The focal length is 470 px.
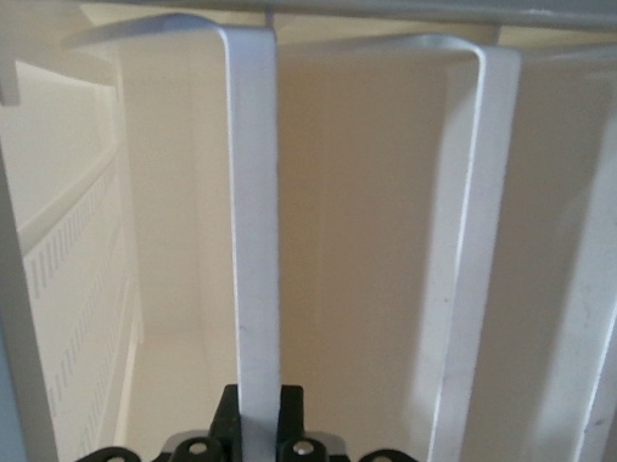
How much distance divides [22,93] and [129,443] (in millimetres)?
236

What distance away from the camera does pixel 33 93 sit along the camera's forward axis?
14.9cm

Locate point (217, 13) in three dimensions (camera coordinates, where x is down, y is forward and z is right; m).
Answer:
(-0.052, 0.114, -0.022)

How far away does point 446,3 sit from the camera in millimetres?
113

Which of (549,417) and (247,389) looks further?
(549,417)

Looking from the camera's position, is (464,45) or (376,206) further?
(376,206)

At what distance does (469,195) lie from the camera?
0.446 feet

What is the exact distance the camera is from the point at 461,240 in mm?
140

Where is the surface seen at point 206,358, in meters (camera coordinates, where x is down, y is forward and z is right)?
(0.125, 0.455, -0.101)

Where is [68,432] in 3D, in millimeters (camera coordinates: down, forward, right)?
(73, 163, -87)

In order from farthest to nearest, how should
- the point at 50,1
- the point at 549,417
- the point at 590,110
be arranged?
the point at 549,417, the point at 590,110, the point at 50,1

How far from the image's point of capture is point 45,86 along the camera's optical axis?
0.543ft

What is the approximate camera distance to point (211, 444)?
0.118m

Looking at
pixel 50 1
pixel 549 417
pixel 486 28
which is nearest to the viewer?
pixel 50 1

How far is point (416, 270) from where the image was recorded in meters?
0.170

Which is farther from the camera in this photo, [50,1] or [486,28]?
[486,28]

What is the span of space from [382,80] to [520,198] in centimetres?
6.9

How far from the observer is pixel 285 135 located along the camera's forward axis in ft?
0.694

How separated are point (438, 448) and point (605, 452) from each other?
0.374ft

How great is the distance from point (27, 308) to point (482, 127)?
13.0 cm

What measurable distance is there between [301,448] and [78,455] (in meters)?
0.110

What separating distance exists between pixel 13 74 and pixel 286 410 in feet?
0.401

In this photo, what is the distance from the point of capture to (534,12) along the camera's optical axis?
0.120 metres
